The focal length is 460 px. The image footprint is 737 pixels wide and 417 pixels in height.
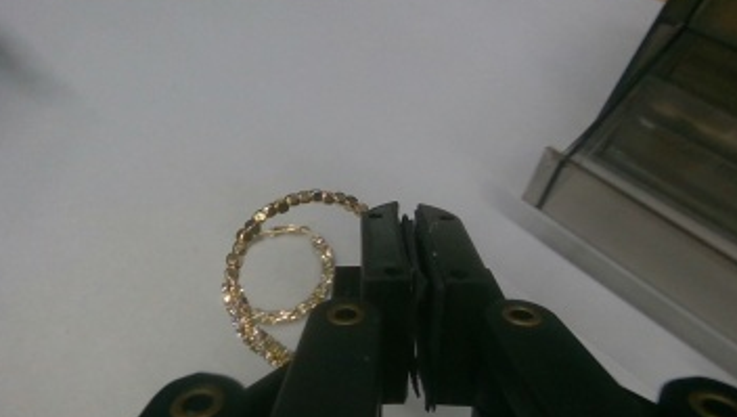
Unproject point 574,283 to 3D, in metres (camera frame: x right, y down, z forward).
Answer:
(0.083, 0.031, 0.184)

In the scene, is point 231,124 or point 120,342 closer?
point 120,342

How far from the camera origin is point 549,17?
283 millimetres

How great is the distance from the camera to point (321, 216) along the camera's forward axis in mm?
201

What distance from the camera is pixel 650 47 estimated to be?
168 mm

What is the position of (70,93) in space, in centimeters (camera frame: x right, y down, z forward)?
(-16.2, -6.2, 24.4)

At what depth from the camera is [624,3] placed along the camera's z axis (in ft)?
0.953

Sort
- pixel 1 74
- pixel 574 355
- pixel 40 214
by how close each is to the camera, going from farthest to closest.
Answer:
pixel 1 74 → pixel 40 214 → pixel 574 355

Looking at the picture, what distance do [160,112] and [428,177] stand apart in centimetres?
14.3

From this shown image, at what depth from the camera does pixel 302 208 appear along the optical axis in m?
0.203

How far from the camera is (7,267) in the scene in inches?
7.30

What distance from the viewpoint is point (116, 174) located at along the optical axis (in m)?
0.214

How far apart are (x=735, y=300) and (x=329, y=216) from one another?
16.7cm

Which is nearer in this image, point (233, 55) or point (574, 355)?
point (574, 355)

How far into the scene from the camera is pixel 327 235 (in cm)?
19.6

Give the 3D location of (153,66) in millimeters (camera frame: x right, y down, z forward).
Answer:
(-122, -81, 258)

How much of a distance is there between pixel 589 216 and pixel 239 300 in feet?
0.504

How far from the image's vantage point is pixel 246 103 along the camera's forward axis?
24.1cm

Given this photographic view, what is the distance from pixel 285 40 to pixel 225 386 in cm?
24.8

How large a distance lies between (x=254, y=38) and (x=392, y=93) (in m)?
0.094

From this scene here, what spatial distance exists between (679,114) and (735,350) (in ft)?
0.297

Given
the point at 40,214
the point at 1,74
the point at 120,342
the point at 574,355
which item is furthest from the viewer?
the point at 1,74
